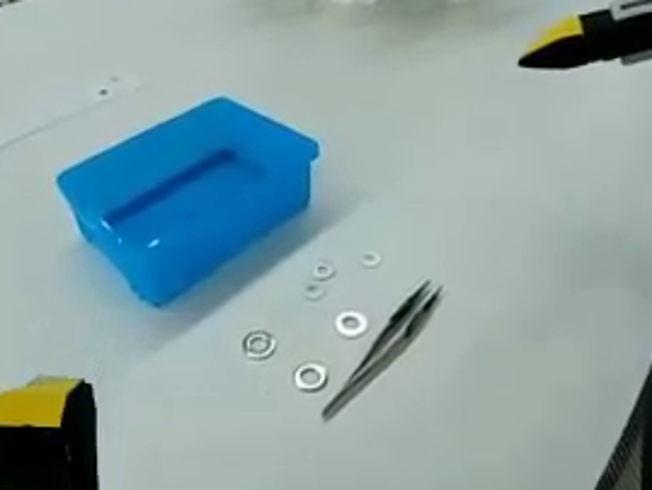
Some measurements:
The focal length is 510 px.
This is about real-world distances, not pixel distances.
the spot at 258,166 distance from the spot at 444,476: 29.2 centimetres.
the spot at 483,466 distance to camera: 24.8 centimetres.
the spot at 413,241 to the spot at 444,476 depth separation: 13.2 centimetres.
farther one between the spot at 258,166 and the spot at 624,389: The spot at 258,166.
